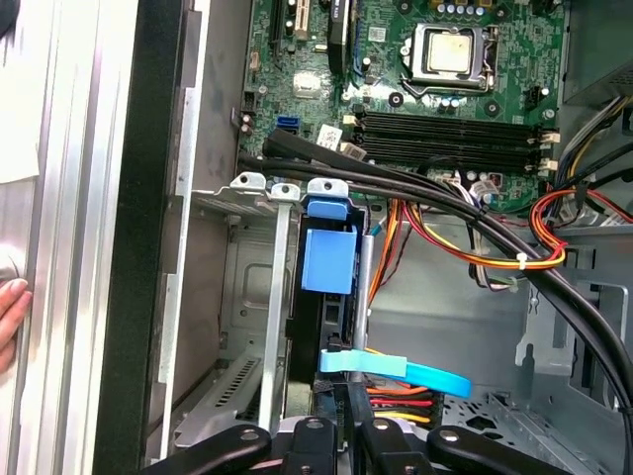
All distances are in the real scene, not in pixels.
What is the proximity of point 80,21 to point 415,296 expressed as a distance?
36.9 cm

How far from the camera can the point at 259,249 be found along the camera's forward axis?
12.68 inches

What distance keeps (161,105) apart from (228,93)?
0.425 ft

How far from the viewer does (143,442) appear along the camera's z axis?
0.154 metres

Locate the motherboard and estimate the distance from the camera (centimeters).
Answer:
(444, 109), 30.3 centimeters

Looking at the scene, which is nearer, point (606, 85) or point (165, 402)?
point (165, 402)

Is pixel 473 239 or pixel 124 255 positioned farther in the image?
pixel 473 239

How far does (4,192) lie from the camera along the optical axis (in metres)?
0.333

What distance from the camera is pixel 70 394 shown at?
13.15 inches

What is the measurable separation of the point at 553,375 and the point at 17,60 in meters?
0.500

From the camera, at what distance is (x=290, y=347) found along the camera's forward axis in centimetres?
17.1

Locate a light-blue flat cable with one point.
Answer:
(396, 371)

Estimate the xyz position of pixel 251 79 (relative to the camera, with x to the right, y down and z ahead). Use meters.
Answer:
(-0.051, -0.129, 0.308)

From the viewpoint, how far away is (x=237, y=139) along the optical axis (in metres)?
0.305

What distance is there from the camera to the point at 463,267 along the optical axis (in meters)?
0.318

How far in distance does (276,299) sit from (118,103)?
0.875 feet

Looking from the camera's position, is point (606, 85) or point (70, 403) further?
point (70, 403)

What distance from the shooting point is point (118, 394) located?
0.496ft

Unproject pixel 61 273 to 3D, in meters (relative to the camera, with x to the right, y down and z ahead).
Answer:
(-0.218, 0.027, 0.332)

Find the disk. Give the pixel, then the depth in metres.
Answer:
[332,296], 0.171 metres
